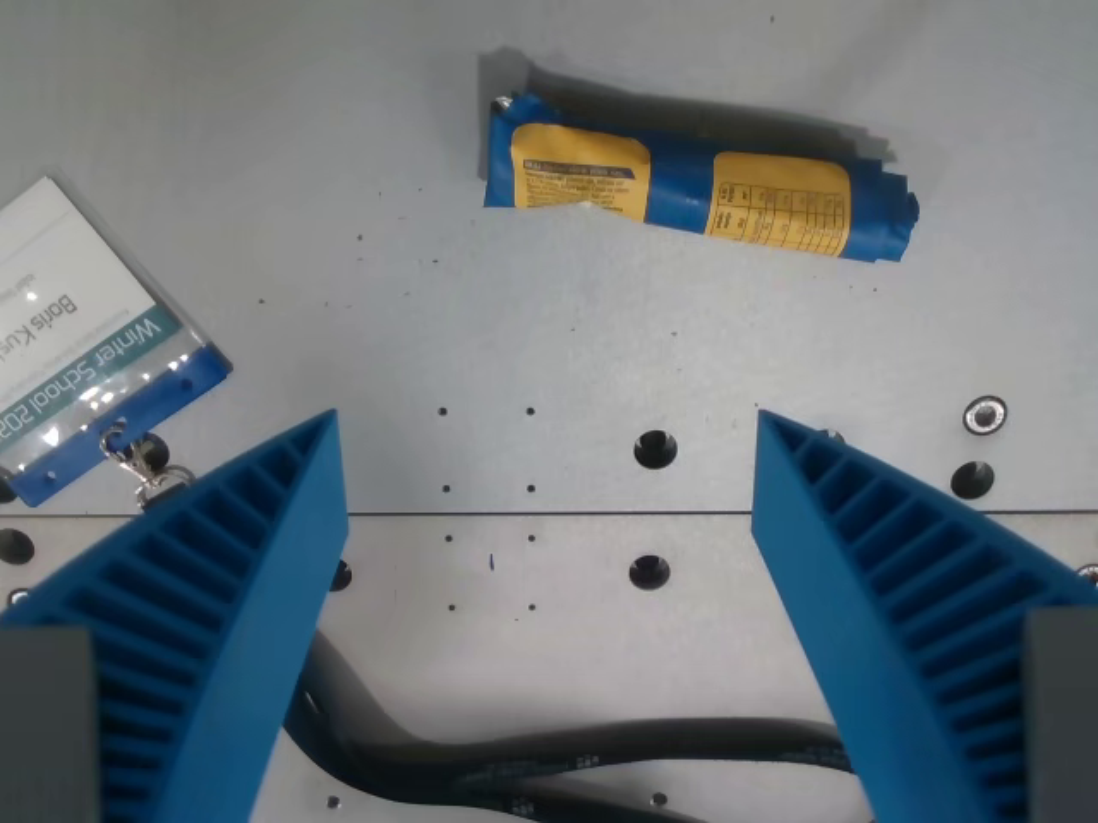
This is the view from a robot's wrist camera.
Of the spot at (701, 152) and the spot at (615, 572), the spot at (701, 152) is higher.
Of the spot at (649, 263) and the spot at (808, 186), the spot at (808, 186) is higher.
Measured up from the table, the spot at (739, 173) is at 0.03 m.
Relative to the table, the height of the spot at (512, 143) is 0.03 m.
